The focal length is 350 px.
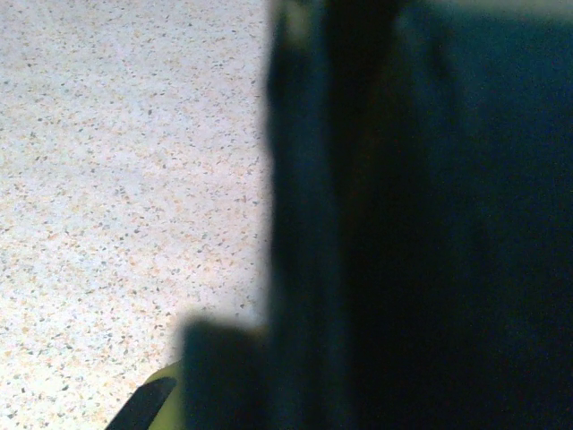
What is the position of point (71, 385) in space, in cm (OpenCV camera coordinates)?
(-14.5, 11.5, 23.2)

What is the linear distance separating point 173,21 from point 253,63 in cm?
9.8

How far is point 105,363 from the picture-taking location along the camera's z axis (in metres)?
0.237

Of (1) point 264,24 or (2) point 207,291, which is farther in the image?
(1) point 264,24

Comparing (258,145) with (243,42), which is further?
(243,42)

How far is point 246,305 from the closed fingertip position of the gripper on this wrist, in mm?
160

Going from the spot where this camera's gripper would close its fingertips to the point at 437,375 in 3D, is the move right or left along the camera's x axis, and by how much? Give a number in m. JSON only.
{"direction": "right", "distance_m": 0.088}

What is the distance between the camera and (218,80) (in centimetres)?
31.6

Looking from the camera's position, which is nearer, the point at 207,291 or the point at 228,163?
the point at 207,291

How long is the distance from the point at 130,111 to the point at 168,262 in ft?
0.474

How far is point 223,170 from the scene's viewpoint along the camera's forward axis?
284 millimetres

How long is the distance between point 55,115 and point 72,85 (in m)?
0.034

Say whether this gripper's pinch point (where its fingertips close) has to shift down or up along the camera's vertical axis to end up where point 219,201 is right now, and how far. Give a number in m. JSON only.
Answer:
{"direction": "up", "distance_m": 0.045}

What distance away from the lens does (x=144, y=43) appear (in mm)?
333

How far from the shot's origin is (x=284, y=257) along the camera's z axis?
0.258m

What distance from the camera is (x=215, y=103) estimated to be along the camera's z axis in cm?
30.7

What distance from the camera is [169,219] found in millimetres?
271

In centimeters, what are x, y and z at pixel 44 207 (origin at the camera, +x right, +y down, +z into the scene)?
(-19.5, -0.6, 27.8)

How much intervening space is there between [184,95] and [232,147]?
0.233 ft

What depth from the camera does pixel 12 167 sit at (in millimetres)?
291

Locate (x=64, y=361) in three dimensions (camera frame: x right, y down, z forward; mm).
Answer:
(-153, 101, 238)

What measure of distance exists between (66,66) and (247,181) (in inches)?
8.48

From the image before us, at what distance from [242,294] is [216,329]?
0.030 meters

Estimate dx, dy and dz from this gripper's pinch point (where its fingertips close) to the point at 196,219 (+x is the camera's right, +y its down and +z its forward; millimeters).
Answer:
(-71, -30, 177)

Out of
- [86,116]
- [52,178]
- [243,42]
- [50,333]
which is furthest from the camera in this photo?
[243,42]

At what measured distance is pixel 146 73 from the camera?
32.1 cm

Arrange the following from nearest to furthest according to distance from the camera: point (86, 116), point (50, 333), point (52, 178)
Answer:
1. point (50, 333)
2. point (52, 178)
3. point (86, 116)
